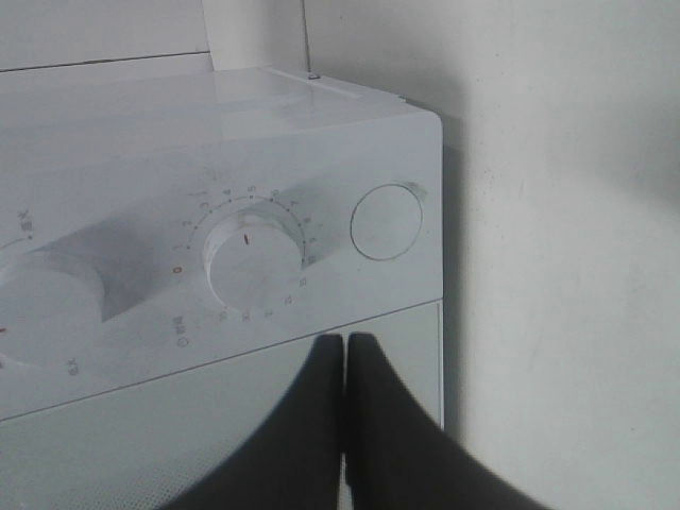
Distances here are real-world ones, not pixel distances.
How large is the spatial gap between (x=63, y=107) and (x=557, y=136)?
26.8 cm

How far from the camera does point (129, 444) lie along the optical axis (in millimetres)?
230

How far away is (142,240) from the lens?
20.2 centimetres

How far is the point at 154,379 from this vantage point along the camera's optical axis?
224 millimetres

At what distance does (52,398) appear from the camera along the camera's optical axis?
0.21 m

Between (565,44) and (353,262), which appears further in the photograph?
(353,262)

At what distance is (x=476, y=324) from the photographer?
0.27m

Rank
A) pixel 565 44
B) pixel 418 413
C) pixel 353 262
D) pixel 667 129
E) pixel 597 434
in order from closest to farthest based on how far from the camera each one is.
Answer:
pixel 418 413 → pixel 667 129 → pixel 565 44 → pixel 597 434 → pixel 353 262

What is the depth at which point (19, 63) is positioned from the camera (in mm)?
790

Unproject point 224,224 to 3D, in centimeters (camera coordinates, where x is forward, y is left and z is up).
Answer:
(20.6, 4.5, 0.4)

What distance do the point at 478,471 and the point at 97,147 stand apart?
190 mm

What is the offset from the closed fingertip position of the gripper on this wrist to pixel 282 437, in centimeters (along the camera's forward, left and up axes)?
(-4.4, 0.9, 0.2)

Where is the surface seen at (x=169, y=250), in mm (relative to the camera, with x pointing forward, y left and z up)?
(207, 67, -6)

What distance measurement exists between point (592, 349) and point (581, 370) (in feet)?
0.04

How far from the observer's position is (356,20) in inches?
13.38

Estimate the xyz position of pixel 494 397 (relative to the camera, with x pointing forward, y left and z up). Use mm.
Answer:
(265, -77, -81)

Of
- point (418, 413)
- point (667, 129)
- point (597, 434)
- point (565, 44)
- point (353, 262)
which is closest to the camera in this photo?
point (418, 413)

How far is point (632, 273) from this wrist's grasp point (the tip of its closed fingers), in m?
0.11

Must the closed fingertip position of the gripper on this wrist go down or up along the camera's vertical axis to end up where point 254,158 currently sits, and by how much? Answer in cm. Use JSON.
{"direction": "up", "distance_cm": 6.1}

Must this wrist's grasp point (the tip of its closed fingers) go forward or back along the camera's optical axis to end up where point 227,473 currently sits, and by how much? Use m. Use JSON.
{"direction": "back", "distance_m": 0.054}

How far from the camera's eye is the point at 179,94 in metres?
0.34

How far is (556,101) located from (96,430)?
222 mm

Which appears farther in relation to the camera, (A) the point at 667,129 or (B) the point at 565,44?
(B) the point at 565,44

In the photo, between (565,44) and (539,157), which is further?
(539,157)

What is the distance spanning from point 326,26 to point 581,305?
0.934 ft

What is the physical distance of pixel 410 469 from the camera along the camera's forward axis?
68mm

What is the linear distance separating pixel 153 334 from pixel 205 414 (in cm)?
4.9
